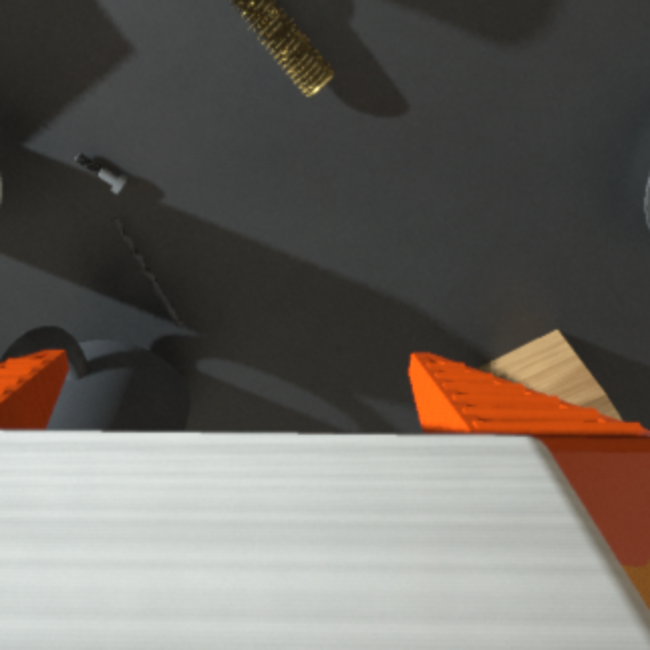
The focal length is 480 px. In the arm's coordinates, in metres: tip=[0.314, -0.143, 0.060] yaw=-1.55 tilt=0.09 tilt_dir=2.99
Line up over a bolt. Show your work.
Bolt: at (103, 174)
Where the gripper would land: (256, 225)
Gap right in the image: about -0.055 m
Gap up in the image: about 0.022 m
Image right, in the arm's axes = (cos(yaw), sin(yaw)) = (cos(-1.55), sin(-1.55)) = (0.021, -1.000)
Image up, in the arm's axes = (-sin(yaw), cos(yaw)) = (1.000, 0.021)
Move = gap right * image right + gap up * image up = -0.055 * (0.021, -1.000) + 0.022 * (1.000, 0.021) = (0.021, 0.055) m
Target = tip + move = (0.314, -0.143) + (0.021, 0.055) = (0.335, -0.088) m
Length of the move = sqrt(0.021^2 + 0.055^2) = 0.059 m
Lined up before the move (within 0.02 m)? 0.059 >= 0.02, so no
